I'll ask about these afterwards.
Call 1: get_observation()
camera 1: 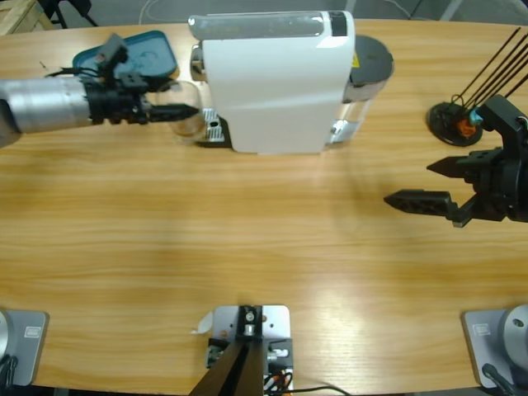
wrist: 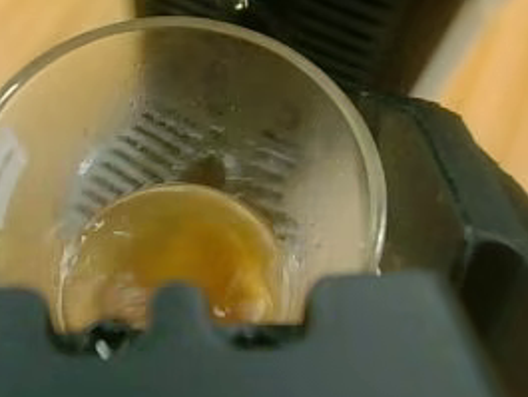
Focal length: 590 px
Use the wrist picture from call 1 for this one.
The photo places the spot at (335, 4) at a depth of 14.4 cm.
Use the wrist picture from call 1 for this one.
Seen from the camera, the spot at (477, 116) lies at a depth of 25.9 cm.
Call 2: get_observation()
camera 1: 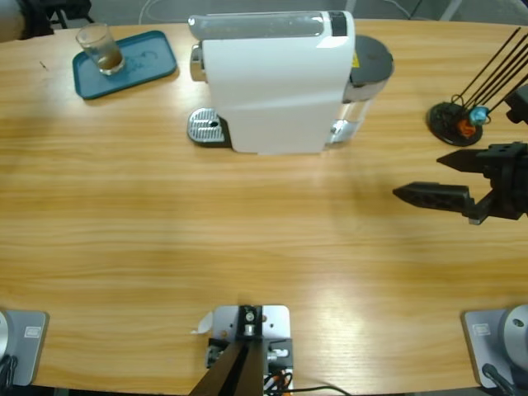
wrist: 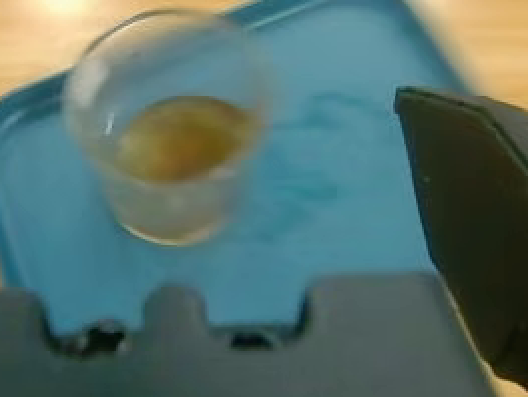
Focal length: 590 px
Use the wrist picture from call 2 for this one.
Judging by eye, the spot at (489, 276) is 9.5 cm from the camera.
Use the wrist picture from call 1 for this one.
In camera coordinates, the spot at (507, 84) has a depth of 26.8 cm.
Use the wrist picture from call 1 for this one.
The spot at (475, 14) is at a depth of 14.8 cm.
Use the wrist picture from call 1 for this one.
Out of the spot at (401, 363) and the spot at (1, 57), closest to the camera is the spot at (401, 363).
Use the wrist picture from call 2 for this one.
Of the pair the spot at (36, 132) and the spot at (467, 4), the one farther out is the spot at (467, 4).
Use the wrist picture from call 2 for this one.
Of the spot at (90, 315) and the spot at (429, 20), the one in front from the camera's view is the spot at (90, 315).
